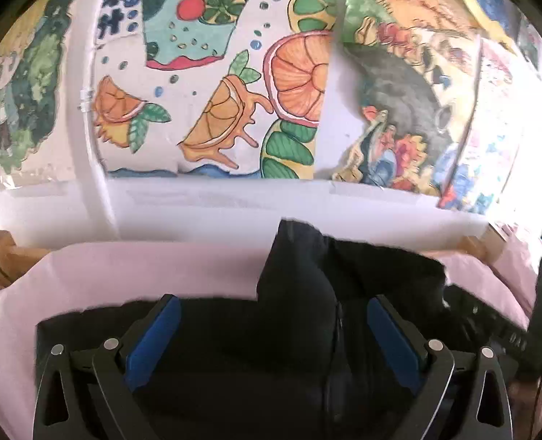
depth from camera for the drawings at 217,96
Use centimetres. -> 19.5 centimetres
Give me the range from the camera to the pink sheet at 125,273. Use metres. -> 0.190 metres
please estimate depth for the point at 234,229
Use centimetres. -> 30.4 centimetres
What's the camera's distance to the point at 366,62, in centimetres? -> 19.0 centimetres
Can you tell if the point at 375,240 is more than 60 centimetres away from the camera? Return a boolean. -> False
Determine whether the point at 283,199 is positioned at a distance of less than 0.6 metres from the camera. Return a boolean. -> True
